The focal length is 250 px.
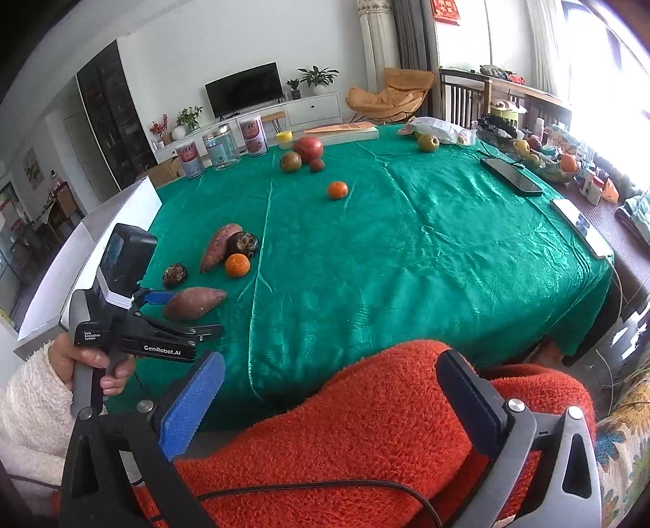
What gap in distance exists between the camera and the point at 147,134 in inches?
82.04

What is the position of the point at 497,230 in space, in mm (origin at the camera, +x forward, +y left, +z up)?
(293, -241, 71)

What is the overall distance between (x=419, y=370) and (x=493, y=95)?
2.232m

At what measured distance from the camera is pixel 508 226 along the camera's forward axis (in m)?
0.295

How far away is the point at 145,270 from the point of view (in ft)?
0.530

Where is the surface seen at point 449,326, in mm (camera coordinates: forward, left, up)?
(218, -117, -45)

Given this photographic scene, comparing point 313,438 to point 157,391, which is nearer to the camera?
point 313,438

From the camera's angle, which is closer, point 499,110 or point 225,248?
point 225,248

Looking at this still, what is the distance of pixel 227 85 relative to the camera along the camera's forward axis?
6.673 feet

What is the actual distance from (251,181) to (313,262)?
1.064 ft

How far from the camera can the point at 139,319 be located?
174 millimetres

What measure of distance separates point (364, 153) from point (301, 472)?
579 mm

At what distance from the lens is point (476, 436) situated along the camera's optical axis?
0.209ft

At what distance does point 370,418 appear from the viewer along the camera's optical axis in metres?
0.134

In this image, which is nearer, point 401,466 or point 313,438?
point 401,466

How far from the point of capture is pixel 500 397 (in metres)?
0.066

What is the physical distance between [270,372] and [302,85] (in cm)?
306.0

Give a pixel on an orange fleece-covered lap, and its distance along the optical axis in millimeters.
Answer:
[366,427], 131 millimeters
